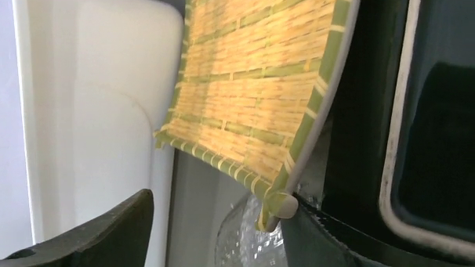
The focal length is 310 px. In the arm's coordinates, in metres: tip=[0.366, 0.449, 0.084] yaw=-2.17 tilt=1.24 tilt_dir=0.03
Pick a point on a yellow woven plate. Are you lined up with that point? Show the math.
Yellow woven plate: pixel (268, 30)
Spot straight below the gripper: (246, 192)
Offset right in the picture ≈ -0.002 m
Offset up in the picture ≈ 0.087 m
Picture right, in the arm's axes = (cos(yaw), sin(yaw)) = (cos(-2.17), sin(-2.17)) = (-0.564, -0.826)
Picture up, in the arm's axes = (-sin(yaw), cos(yaw)) = (0.826, -0.564)
Move = offset right * picture right + offset up * picture up = -0.002 * (-0.564, -0.826) + 0.087 * (0.826, -0.564) = (0.073, -0.047) m
Goal = tip + move = (0.366, 0.449) + (0.073, -0.047) = (0.439, 0.402) m
Distance to move = sqrt(0.073^2 + (-0.047)^2) = 0.087 m
Lined up (within 0.02 m)? 0.087 >= 0.02, so no
